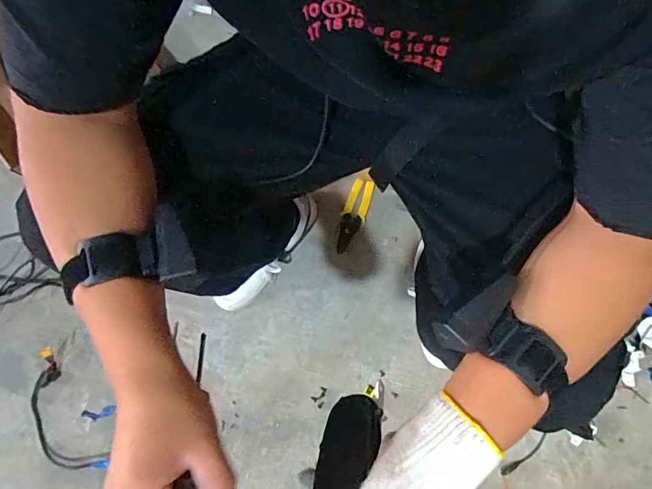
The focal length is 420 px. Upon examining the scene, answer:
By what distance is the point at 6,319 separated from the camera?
0.93 metres

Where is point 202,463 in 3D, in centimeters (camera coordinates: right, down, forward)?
(-8.6, 15.4, 30.9)

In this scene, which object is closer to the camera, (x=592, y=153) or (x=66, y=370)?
(x=592, y=153)

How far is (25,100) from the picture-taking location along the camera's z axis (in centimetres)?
33.8

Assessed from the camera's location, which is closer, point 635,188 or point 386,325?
point 635,188

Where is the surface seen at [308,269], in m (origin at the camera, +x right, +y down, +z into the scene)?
(-0.033, 0.051, 0.873)

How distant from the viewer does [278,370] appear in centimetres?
84.1

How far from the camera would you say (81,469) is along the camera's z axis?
2.878 ft

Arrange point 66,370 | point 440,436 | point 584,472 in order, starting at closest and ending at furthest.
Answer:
1. point 440,436
2. point 584,472
3. point 66,370

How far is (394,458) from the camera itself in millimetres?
279

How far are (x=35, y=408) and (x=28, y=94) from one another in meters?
0.79

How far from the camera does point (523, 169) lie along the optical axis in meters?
0.36

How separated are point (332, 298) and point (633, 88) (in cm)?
66.4

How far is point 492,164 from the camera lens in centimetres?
39.1

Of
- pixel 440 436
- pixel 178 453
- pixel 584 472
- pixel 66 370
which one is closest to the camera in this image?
pixel 440 436

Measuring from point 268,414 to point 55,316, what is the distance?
1.578 ft

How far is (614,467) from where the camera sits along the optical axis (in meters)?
0.74

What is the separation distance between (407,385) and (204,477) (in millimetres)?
572

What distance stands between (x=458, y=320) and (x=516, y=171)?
0.542 feet

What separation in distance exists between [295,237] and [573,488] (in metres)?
0.69

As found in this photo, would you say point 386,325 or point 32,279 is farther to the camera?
point 32,279

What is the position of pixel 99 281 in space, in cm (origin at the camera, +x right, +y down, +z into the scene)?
(-16.8, 2.8, 33.5)

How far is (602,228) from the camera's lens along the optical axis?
12.05 inches
